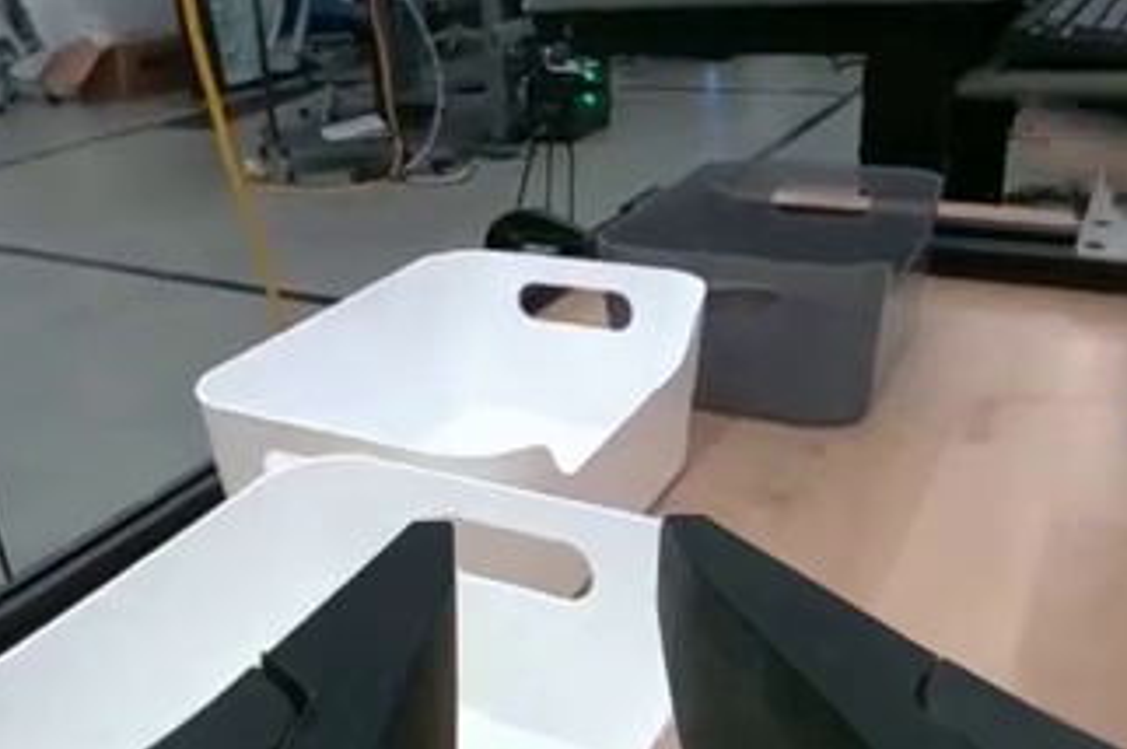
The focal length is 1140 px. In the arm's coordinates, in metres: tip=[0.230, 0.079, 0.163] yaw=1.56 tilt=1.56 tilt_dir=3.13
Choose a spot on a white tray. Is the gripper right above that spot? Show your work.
White tray: pixel (260, 586)
Going straight down, the gripper lands: below the picture
Gap right in the picture ≈ -0.071 m
Gap up in the picture ≈ 0.191 m
Picture right, in the arm's axes = (cos(yaw), sin(yaw)) = (cos(1.56), sin(1.56)) = (0.011, 1.000)
Picture up, in the arm's axes = (-sin(yaw), cos(yaw)) = (-1.000, 0.011)
Move = gap right × picture right + gap up × picture up = -0.071 × (0.011, 1.000) + 0.191 × (-1.000, 0.011) = (-0.192, -0.069) m
Target = tip + move = (0.230, 0.079) + (-0.192, -0.069) = (0.038, 0.010) m
Length of the move = √((-0.192)² + (-0.069)²) = 0.204 m
Lined up (within 0.02 m)? 0.204 ≥ 0.02, so no
